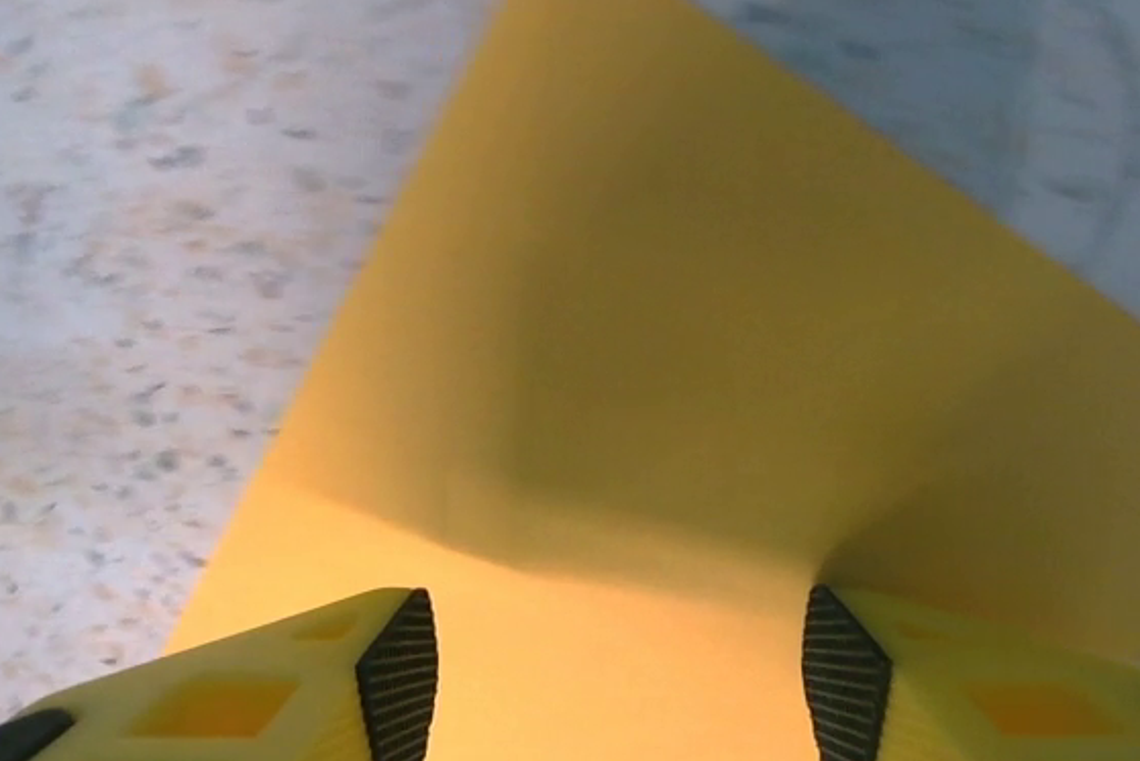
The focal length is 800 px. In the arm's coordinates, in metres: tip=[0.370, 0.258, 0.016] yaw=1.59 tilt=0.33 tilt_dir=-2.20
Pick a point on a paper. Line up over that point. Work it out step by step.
Paper: pixel (727, 305)
Where the gripper would land: (634, 593)
Offset right in the image ≈ 0.011 m
Offset up in the image ≈ 0.038 m
Image right, in the arm's axes = (cos(yaw), sin(yaw)) = (cos(1.59), sin(1.59)) = (-0.019, 1.000)
Image up, in the arm's axes = (-sin(yaw), cos(yaw)) = (-1.000, -0.019)
Move = offset right * image right + offset up * image up = 0.011 * (-0.019, 1.000) + 0.038 * (-1.000, -0.019) = (-0.038, 0.010) m
Target = tip + move = (0.370, 0.258) + (-0.038, 0.010) = (0.332, 0.268) m
Distance to move = sqrt((-0.038)^2 + 0.010^2) = 0.039 m
Lined up before the move (within 0.02 m)? 0.039 >= 0.02, so no
